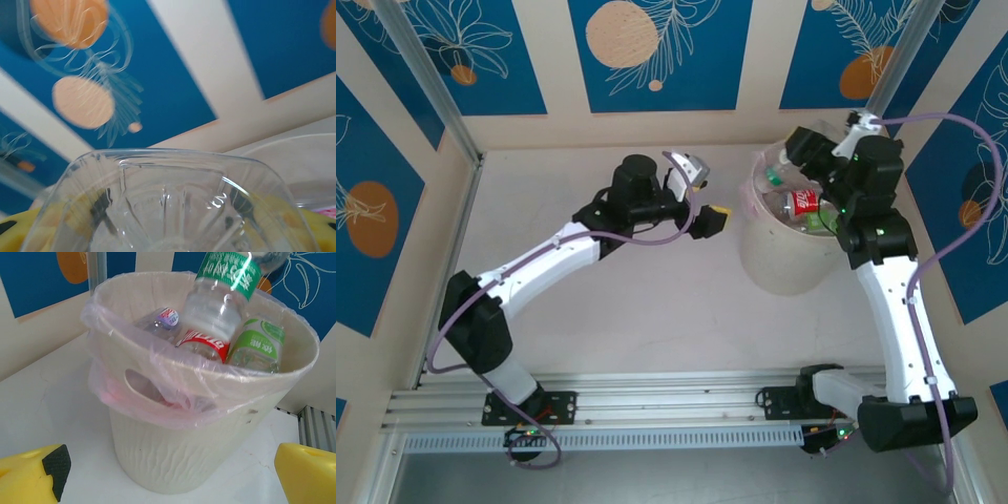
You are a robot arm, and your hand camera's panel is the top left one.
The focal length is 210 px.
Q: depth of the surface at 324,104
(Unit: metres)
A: 0.522
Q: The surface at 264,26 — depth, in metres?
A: 0.414
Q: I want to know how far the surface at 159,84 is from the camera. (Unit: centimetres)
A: 51.7
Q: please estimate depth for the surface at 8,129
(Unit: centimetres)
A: 66.0
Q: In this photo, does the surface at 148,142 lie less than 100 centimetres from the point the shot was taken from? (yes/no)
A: Yes.
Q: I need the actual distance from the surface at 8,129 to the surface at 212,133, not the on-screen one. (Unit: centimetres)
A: 64.8
